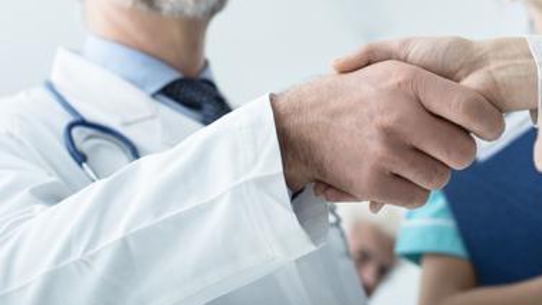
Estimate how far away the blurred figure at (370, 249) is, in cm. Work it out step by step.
Endpoints: (339, 204), (371, 295)
True span ≈ 32.1 cm
Apparent span = √((371 − 339)² + (295 − 204)²) = 96 px
Focal length ≈ 730 px
Depth = focal length × true span ÷ apparent span = 730 × 32.1 ÷ 96 = 244.1 cm
